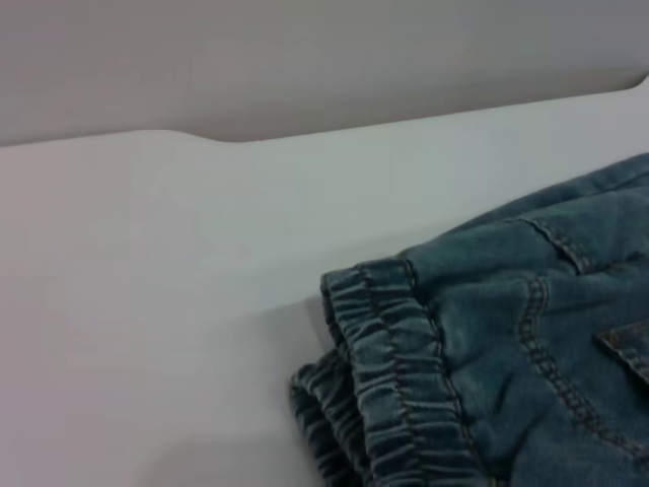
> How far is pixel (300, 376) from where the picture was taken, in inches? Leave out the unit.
10.4
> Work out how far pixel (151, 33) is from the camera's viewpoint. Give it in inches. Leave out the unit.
13.8
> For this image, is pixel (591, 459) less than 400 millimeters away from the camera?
Yes.
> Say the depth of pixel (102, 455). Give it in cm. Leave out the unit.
25.4
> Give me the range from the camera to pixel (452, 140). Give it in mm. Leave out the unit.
415
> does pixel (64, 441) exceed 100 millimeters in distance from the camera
Yes.
